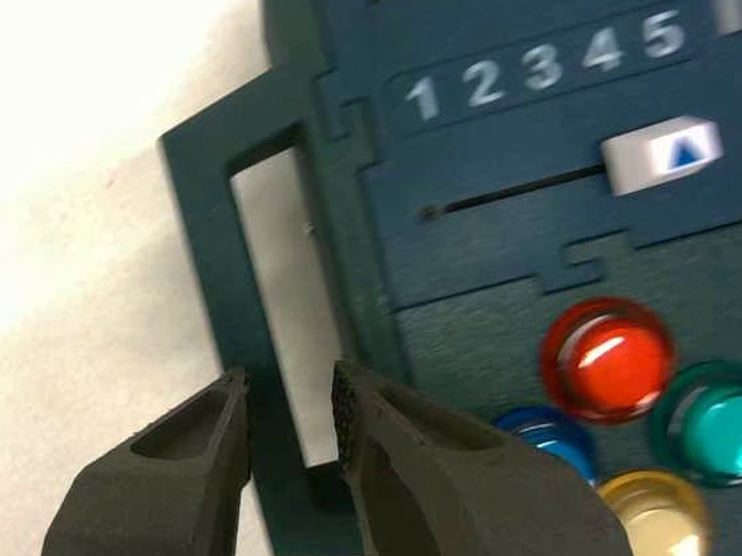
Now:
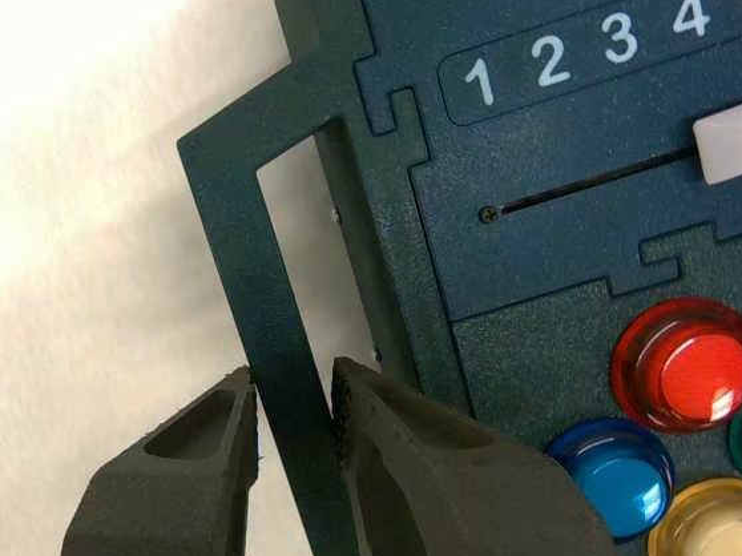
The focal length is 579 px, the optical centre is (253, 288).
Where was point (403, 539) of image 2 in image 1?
on the gripper
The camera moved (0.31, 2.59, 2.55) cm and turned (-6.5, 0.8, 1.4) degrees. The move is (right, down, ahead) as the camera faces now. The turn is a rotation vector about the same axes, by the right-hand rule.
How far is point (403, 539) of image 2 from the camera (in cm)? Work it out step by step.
Same point in image 1: it moves with the camera, so can't triangulate
Estimated depth ≈ 10.6 cm
